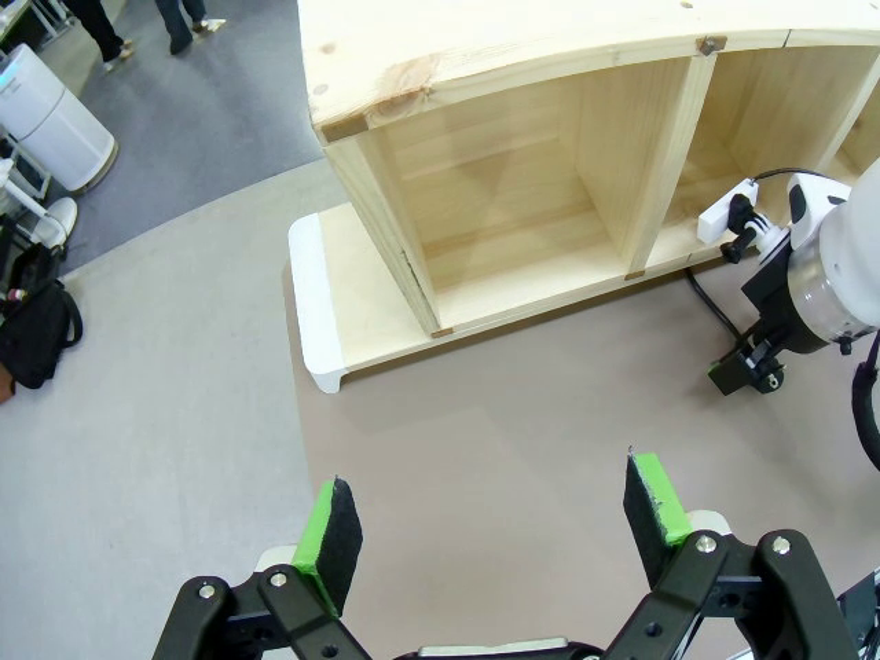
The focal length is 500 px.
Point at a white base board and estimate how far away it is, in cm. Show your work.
Position in the image: (312, 310)
Edge pixels: (296, 307), (332, 301)
Apparent size = √((332 - 296)² + (307 - 301)²) = 36 px
Physical size ≈ 3.8 cm
Distance from the camera = focal length × physical size / apparent size = 500 × 3.8 / 36 = 52.8 cm
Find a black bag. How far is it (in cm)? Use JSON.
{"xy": [35, 330], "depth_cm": 68.9}
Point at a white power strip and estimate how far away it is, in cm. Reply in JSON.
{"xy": [718, 212], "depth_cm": 34.5}
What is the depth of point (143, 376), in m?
0.628
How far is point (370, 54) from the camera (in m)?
0.213
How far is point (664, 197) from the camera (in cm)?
33.5
